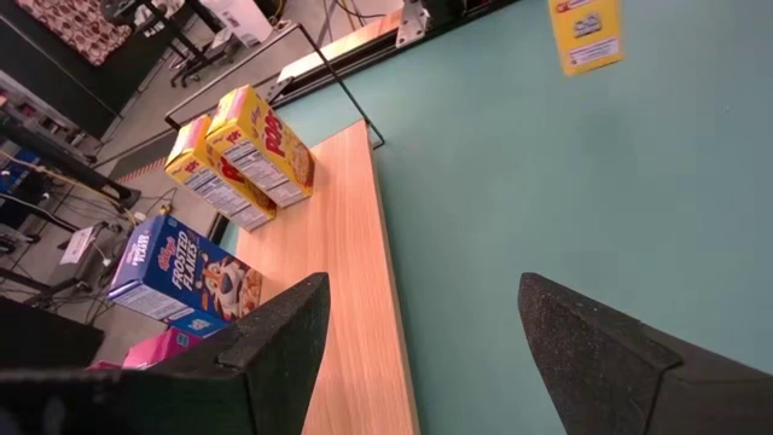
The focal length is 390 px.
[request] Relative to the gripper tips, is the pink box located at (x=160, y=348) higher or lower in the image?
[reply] lower
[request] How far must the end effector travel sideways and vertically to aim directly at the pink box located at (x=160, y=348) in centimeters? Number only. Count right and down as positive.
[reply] -14.6, +9.3
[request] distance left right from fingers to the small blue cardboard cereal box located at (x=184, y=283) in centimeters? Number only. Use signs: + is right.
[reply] -18.2
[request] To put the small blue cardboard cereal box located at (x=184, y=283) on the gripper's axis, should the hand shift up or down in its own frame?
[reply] down
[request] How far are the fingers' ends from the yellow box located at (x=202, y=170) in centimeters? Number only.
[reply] 36.1
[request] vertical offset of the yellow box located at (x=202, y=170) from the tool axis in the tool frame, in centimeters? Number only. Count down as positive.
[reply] +3.2
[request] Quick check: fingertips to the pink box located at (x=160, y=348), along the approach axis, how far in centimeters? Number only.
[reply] 9.2
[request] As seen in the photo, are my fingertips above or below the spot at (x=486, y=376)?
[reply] above
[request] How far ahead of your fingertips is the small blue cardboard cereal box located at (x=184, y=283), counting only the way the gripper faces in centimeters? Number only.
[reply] 18.8
